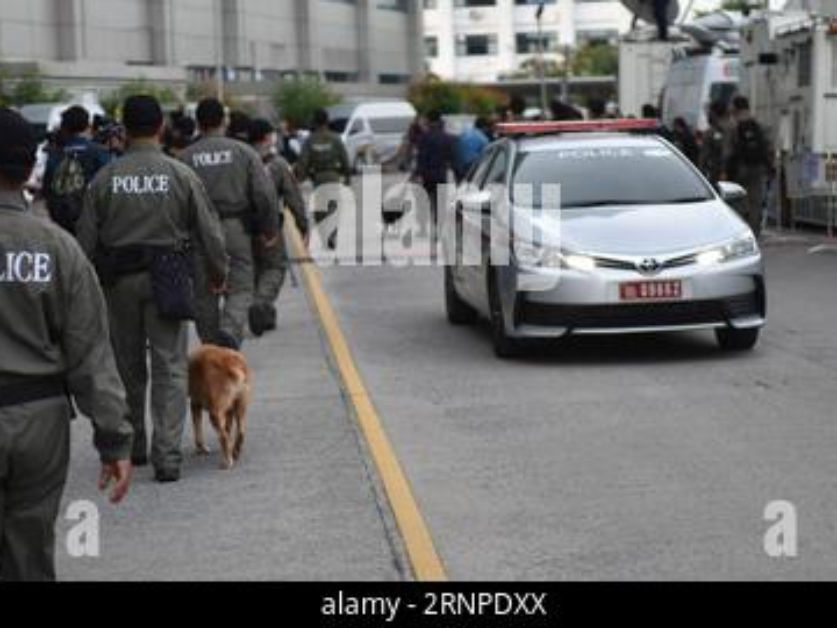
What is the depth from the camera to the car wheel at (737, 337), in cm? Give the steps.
Edge pixels: (715, 338), (758, 338)
Actual size across the line of sight ≈ 31.3 cm
Apparent size = 758 - 715 = 43 px
Focal length ≈ 1800 px
Depth = focal length * actual size / apparent size = 1800 * 31.3 / 43 = 1310.2 cm
